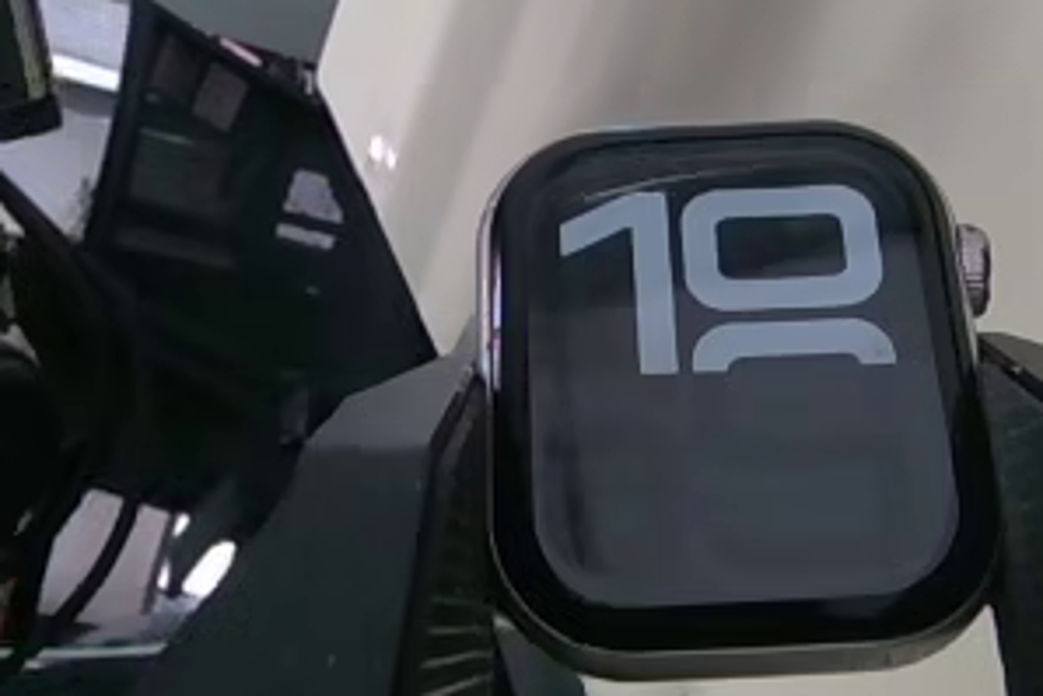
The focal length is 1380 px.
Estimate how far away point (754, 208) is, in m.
0.102
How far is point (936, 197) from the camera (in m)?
0.106
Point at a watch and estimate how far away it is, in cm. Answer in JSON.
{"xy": [729, 396], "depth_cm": 9.5}
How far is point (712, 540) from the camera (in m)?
0.090
